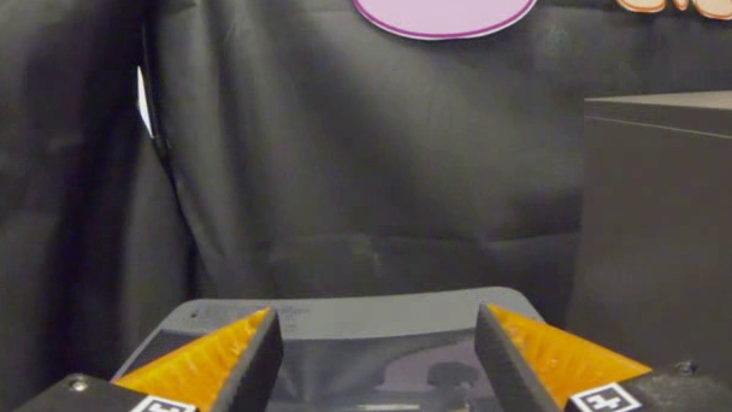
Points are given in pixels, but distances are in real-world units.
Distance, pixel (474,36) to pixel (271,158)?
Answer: 34 centimeters.
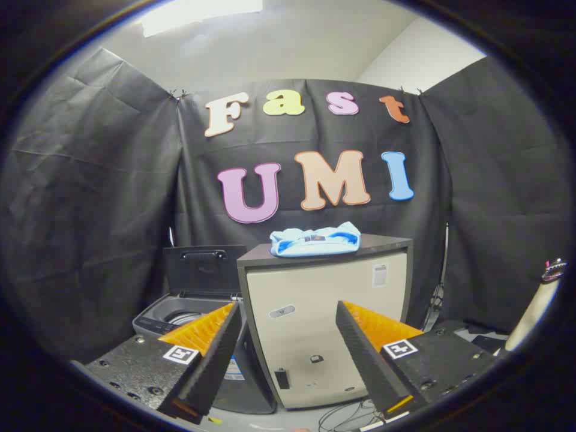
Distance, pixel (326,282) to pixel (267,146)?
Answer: 77 centimeters.
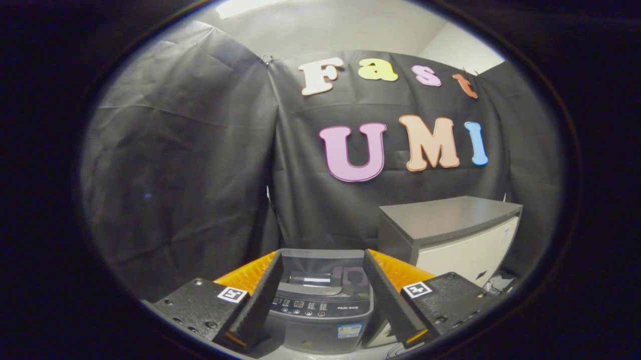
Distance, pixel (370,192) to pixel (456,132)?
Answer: 61 centimeters.
